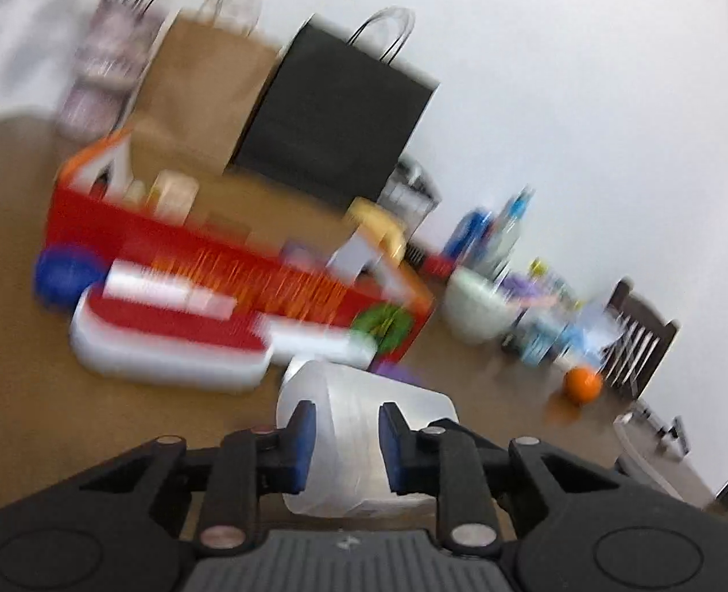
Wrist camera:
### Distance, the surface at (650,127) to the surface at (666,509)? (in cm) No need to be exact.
127 cm

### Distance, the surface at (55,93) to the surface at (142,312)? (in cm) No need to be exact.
71 cm

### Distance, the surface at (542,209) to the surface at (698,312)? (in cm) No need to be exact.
97 cm

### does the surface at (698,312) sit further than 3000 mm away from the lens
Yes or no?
No

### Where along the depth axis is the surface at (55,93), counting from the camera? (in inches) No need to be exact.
23 in

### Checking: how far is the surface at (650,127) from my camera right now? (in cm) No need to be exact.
94 cm

